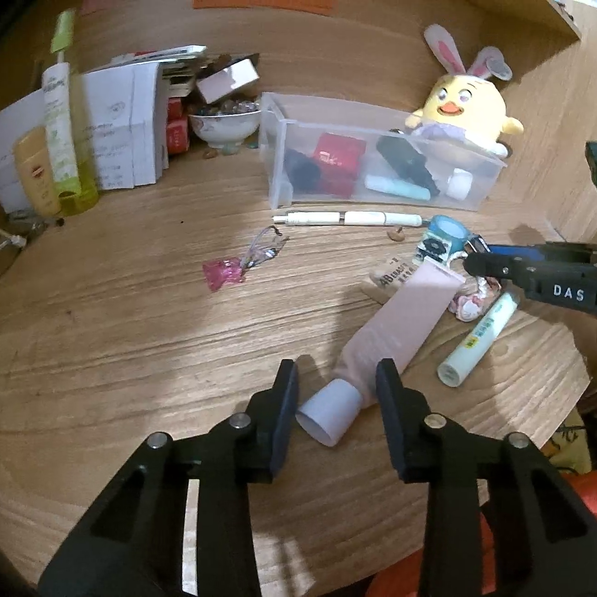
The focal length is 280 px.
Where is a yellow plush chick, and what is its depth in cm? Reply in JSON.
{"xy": [467, 102], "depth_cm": 33.4}
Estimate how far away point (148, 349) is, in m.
0.122
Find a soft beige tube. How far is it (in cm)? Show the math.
Location: (401, 326)
Endpoints: (358, 330), (402, 370)
Span in pixels = sqrt((402 - 358)^2 + (370 - 330)^2) = 59 px
True span ≈ 2.8 cm
Distance from the camera = focal length * true span / span in pixels = 280 * 2.8 / 59 = 13.3 cm
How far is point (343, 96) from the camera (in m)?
0.383
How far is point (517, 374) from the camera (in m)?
0.153
